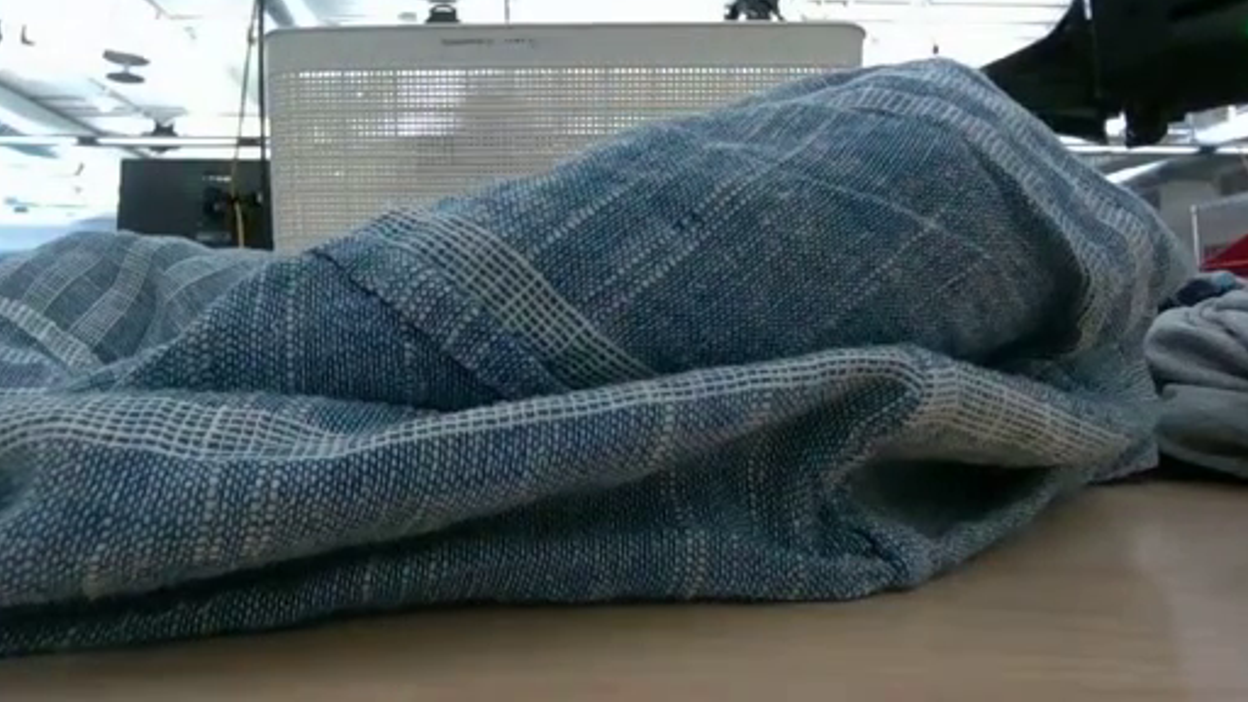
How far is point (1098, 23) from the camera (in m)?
0.362
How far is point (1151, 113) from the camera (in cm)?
46.6
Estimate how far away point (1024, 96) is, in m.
0.427
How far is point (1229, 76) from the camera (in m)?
0.388
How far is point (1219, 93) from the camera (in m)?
0.396
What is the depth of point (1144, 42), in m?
0.351
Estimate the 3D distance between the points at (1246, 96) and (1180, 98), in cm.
3.2
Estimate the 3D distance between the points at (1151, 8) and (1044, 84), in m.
0.074
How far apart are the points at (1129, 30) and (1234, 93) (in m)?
0.094
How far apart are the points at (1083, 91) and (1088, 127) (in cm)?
8.6
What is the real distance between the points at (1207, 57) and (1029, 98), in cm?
7.5
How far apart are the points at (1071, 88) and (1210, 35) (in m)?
0.061
